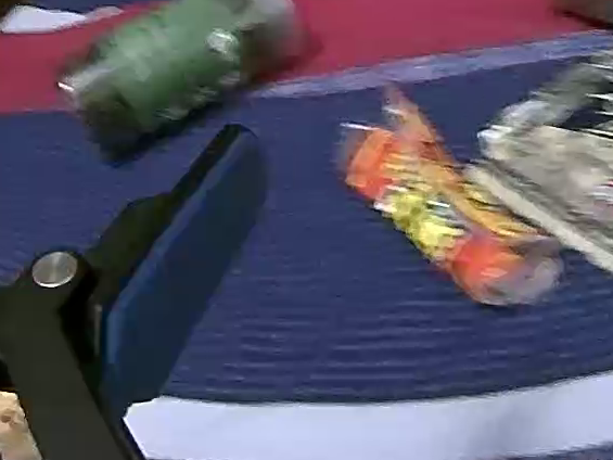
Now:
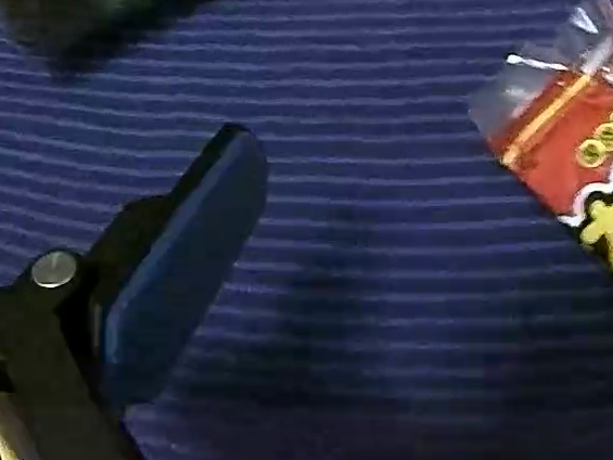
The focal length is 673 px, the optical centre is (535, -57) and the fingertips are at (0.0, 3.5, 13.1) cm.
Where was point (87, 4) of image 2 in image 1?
[132, 119]
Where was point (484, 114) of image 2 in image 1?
[336, 157]
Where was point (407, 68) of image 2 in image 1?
[306, 144]
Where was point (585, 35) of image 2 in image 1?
[393, 116]
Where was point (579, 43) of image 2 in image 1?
[390, 121]
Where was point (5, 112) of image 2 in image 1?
[71, 188]
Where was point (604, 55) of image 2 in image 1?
[400, 123]
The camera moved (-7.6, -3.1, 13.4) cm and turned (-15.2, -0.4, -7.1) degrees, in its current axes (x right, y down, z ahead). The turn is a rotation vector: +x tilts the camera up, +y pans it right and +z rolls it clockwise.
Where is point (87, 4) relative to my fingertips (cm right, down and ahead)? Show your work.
Match in image 1: (132, 119)
Lens distortion: too large to triangulate
Estimated depth ≈ 15.2 cm
Right of the camera ≈ -12.1 cm
Down from the camera ≈ 1.7 cm
Offset = (right, down, depth) - fingertips = (-12.1, 1.7, 15.2) - (0.0, 3.5, 13.1) = (-12.1, -1.8, 2.1) cm
Between the fingers? no
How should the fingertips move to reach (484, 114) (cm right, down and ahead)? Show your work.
Match in image 1: (336, 157)
Lens distortion: too large to triangulate
Estimated depth ≈ 15.3 cm
Right of the camera = (x - centre x) · depth / focal length = (484 - 535) · 15.3 / 673 = -1.2 cm
Down from the camera = (y - centre y) · depth / focal length = (114 - (-57)) · 15.3 / 673 = 3.9 cm
Offset = (right, down, depth) - fingertips = (-1.2, 3.9, 15.3) - (0.0, 3.5, 13.1) = (-1.2, 0.4, 2.2) cm
Between the fingers? no
